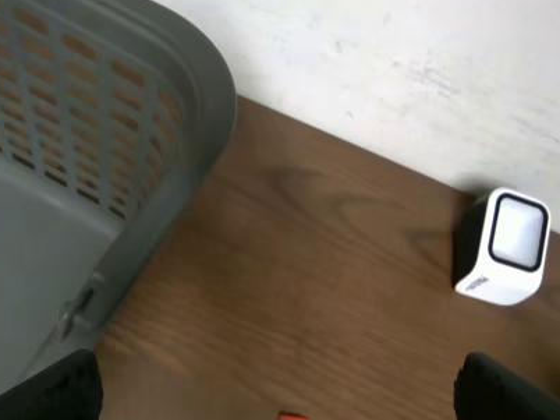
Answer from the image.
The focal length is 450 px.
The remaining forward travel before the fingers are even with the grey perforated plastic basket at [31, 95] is 0.309 metres.
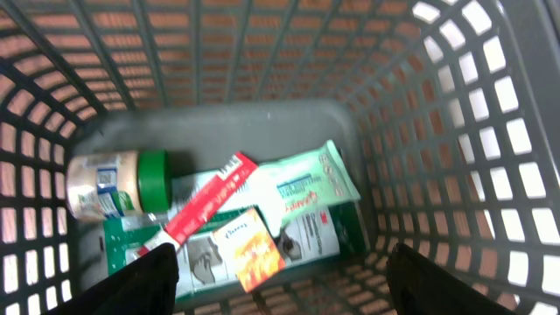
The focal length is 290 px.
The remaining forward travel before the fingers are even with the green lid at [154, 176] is 0.163 metres.
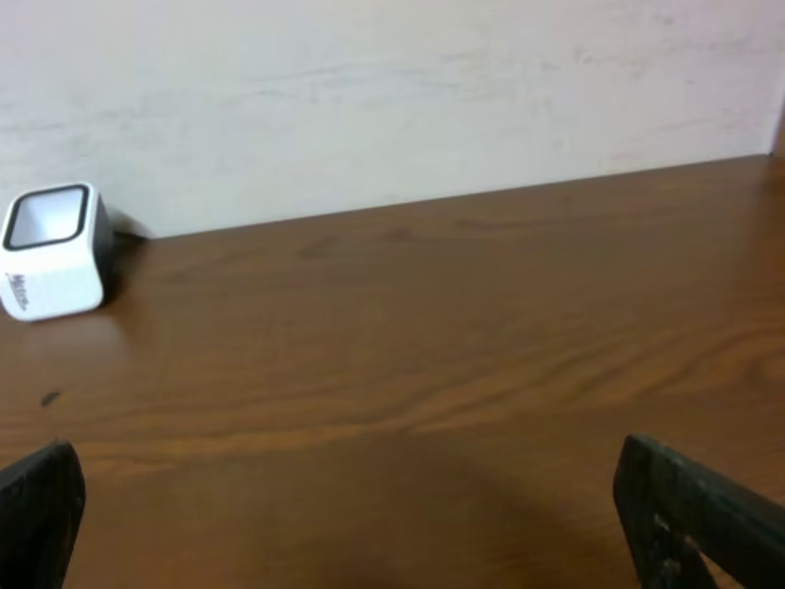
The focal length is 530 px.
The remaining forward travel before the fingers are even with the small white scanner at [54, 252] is 0.361 metres.
